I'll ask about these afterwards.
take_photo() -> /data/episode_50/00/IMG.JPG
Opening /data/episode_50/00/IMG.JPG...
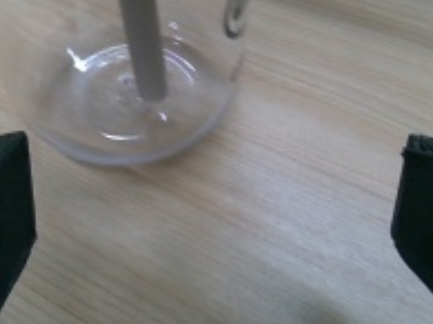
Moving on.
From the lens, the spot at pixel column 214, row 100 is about 6.1in away.
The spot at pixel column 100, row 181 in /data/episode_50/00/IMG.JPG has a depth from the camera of 5.6in.
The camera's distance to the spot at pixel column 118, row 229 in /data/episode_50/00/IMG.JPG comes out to 5.3in.
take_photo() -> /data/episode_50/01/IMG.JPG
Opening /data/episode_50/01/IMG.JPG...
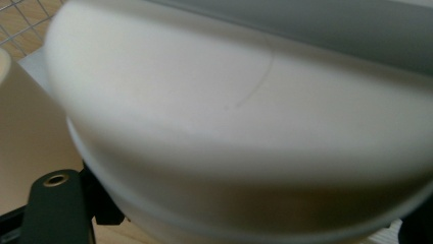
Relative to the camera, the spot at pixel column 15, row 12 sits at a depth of 14.5in.
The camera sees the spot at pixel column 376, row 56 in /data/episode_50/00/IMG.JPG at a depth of 6.7in.
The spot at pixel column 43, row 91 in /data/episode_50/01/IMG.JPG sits 4.9in from the camera.
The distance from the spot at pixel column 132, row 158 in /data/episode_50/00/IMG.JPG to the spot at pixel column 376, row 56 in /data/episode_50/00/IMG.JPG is 3.7in.
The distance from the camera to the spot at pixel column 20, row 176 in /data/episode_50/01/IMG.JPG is 4.9in.
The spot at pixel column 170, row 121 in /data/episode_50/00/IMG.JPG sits 5.8in from the camera.
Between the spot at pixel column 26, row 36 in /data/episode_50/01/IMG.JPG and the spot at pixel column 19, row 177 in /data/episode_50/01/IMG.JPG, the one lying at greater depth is the spot at pixel column 26, row 36 in /data/episode_50/01/IMG.JPG.
